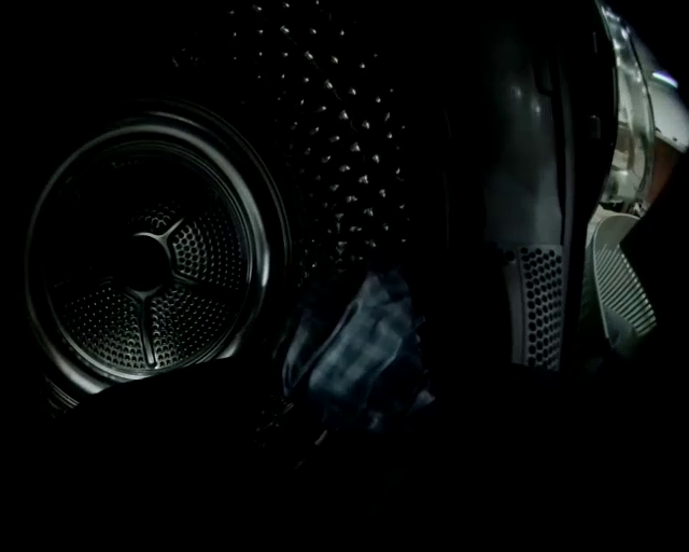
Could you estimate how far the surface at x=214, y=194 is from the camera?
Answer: 24.5 cm
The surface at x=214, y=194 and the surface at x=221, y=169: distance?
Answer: 5.2 cm
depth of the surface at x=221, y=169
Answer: 21.9 cm
